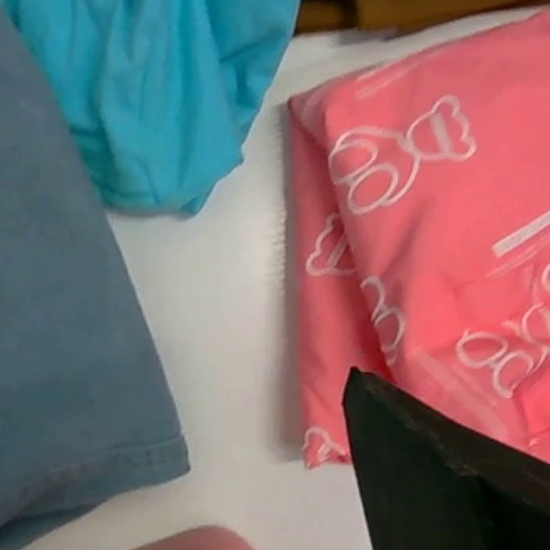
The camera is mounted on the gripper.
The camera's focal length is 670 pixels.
Q1. Taking x to grow rightward, would the offset dx = x_centre - x_object for the blue towel at 151,4 be positive or negative?
a) positive b) negative
A1. a

Q2. Suppose the image were accidentally flipped top-to-bottom. On which side of centre would the blue towel at 151,4 then be, right or left?
a) right b) left
A2. b

